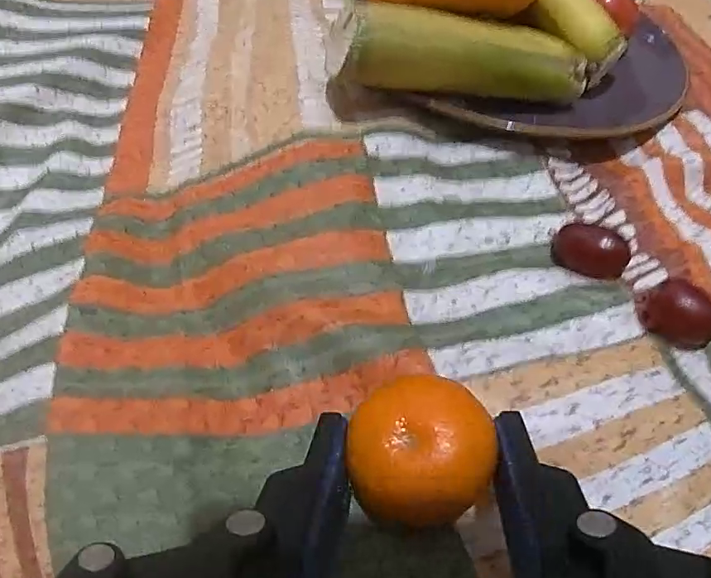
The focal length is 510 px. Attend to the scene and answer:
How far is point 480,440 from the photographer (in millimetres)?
102

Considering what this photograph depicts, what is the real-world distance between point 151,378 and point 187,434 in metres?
0.023

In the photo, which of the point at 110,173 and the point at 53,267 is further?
the point at 110,173

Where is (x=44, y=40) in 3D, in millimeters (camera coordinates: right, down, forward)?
(-193, -147, 238)

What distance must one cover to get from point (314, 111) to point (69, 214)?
0.115m

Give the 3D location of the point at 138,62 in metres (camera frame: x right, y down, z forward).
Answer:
(-0.133, -0.133, 0.263)

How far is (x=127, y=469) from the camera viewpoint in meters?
0.122

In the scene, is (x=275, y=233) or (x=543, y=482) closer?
(x=543, y=482)

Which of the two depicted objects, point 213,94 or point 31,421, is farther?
point 213,94

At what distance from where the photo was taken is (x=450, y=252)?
172 millimetres

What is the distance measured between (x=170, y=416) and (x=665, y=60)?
296 mm

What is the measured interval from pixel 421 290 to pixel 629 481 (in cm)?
8.8

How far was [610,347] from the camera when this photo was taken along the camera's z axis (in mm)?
148

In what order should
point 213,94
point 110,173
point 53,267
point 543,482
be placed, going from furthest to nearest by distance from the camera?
point 213,94
point 110,173
point 53,267
point 543,482

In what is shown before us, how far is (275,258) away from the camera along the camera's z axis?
0.170m

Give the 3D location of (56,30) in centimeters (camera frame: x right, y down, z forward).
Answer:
(-19.0, -15.7, 24.5)

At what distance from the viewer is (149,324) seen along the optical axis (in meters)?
0.163

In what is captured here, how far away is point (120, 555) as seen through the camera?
0.228 ft

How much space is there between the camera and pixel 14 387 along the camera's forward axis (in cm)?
13.7

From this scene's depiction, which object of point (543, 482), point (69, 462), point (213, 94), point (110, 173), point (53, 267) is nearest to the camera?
point (543, 482)

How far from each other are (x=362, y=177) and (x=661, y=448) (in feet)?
0.458

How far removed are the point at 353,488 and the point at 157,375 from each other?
74 millimetres

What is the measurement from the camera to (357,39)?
0.177 meters
